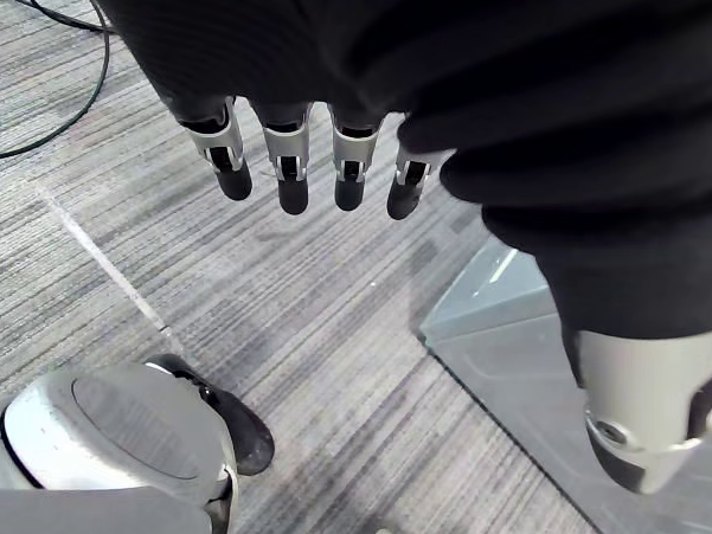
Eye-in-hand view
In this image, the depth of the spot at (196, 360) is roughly 461 millimetres.
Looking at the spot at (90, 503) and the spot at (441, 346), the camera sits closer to the spot at (90, 503).
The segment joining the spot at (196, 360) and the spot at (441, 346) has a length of 336 millimetres.
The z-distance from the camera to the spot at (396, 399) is 521 millimetres.
